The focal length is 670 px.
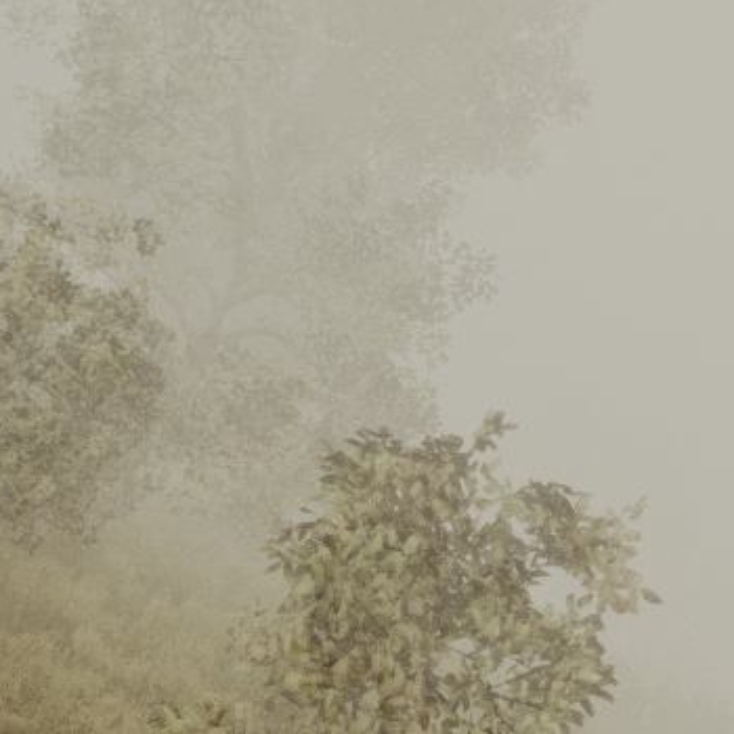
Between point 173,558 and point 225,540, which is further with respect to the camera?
point 225,540

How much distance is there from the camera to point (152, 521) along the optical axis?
14.4 meters

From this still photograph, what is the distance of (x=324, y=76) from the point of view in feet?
56.4

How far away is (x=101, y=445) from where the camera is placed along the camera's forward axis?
342 inches

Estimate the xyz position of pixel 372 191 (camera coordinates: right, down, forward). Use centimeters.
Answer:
(12, -534, 2089)

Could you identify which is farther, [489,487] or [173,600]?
[173,600]

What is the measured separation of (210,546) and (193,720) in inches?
368

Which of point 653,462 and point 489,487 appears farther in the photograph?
point 653,462

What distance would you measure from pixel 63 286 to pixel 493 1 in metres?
11.6

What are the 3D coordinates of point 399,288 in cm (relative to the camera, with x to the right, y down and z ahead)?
(58, -145, 1265)

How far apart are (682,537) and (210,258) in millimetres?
33987

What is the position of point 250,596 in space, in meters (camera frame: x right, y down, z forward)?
(-2.09, 4.09, 11.67)

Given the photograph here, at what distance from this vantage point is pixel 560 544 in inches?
226

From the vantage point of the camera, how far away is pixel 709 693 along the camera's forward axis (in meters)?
31.1

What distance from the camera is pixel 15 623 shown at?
6.43 m

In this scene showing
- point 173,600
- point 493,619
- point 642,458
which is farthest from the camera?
point 642,458

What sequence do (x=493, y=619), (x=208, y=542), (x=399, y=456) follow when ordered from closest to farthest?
(x=493, y=619) < (x=399, y=456) < (x=208, y=542)

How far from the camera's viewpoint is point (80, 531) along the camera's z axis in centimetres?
840

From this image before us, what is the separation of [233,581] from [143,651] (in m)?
5.88

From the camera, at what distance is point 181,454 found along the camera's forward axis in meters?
12.7

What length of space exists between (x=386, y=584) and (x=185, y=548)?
9097 millimetres

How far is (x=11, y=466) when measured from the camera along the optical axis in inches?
262
